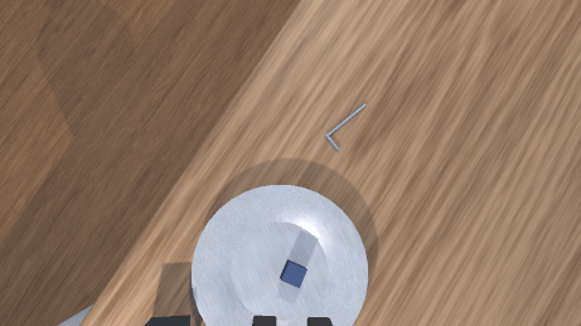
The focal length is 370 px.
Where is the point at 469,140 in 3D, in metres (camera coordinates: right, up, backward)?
(0.214, 0.026, -0.464)

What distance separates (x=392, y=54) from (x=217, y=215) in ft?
0.933

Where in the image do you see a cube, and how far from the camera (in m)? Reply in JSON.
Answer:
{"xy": [293, 273], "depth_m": 0.397}

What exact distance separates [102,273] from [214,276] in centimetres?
87.5

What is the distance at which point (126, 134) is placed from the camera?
3.795ft

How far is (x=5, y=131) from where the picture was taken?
44.06 inches

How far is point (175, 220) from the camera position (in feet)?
1.365

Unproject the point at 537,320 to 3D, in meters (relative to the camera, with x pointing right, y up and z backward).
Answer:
(0.288, -0.185, -0.445)

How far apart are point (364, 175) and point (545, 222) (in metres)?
0.224

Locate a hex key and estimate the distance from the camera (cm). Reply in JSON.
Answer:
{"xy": [340, 125], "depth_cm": 44.6}

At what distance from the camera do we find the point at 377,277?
0.432 meters

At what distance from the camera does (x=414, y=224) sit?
1.457 ft

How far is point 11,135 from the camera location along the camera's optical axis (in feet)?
3.674

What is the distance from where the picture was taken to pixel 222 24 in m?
1.233

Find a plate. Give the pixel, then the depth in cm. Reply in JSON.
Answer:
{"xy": [258, 258], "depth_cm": 41.7}

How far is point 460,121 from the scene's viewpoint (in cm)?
46.6
